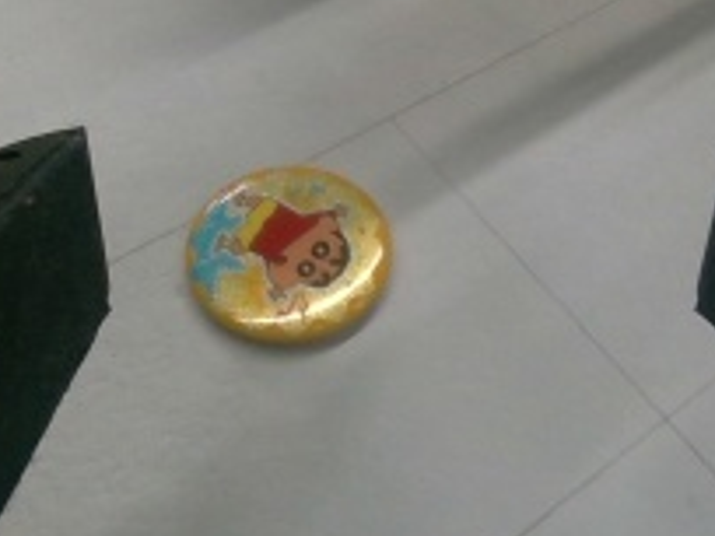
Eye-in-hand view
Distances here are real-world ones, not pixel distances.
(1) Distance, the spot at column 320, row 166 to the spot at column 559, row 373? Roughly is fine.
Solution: 71mm
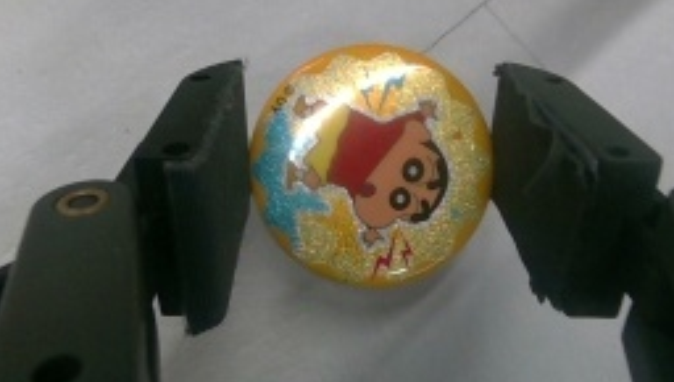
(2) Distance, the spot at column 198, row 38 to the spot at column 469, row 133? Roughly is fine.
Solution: 65mm
